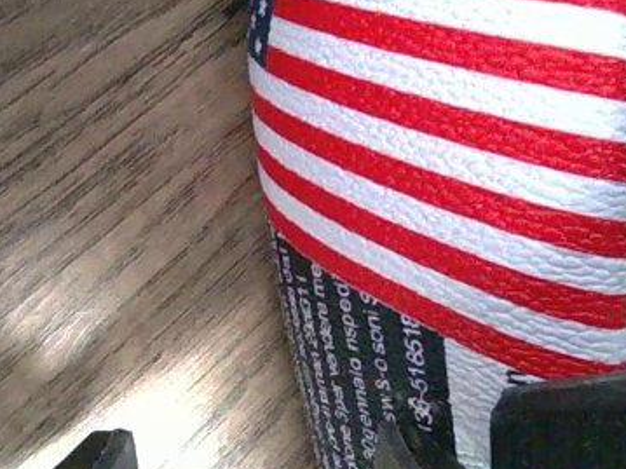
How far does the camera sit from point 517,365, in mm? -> 82 millimetres
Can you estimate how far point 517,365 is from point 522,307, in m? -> 0.007 metres
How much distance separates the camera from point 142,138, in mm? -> 102 millimetres
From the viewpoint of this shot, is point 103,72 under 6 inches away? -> Yes
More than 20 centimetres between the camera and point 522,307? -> No
